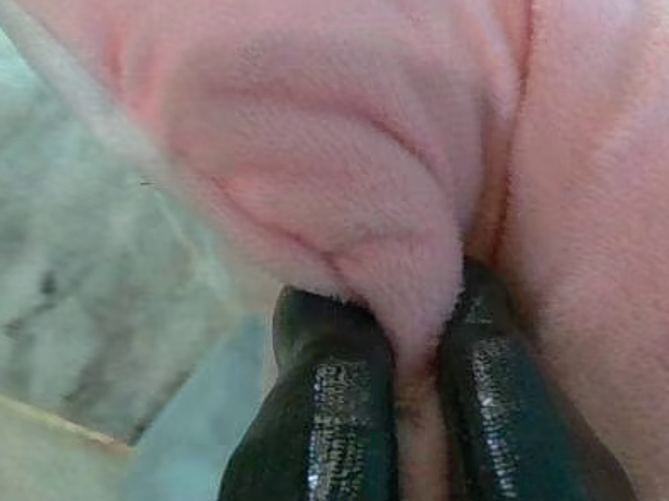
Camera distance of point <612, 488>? Point <612, 488> sits about 5.9 cm away.
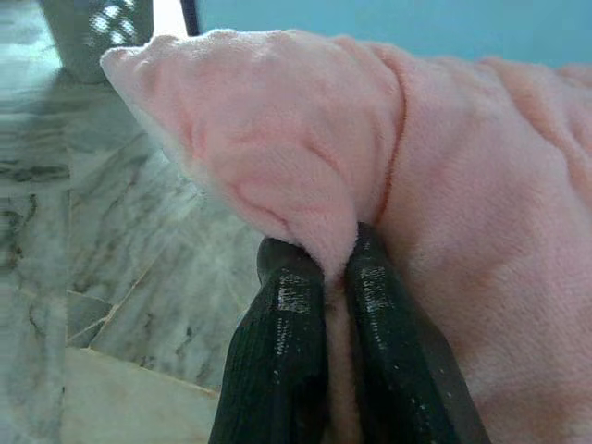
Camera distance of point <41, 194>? Point <41, 194> sits about 96.2 cm away.
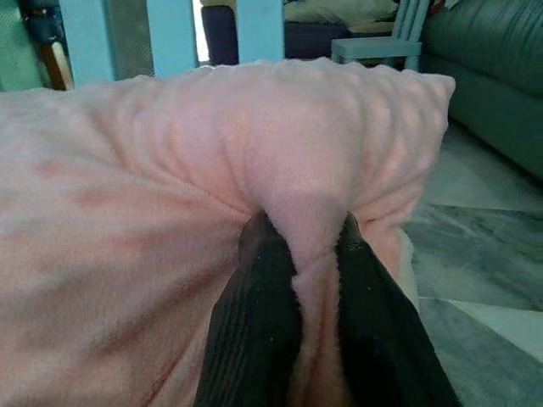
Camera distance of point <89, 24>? Point <89, 24> sits about 36.3 cm away.
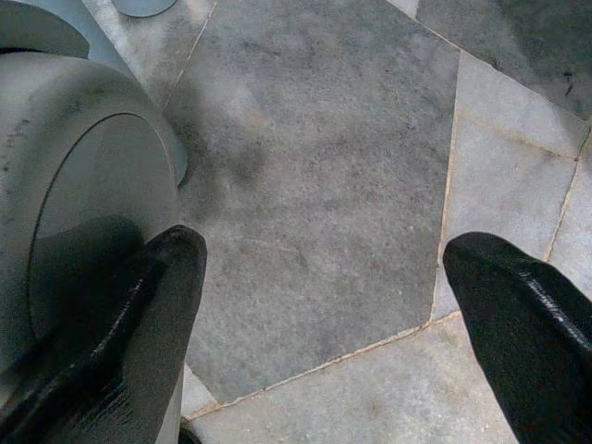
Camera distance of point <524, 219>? Point <524, 219> sits about 43.1 cm away.
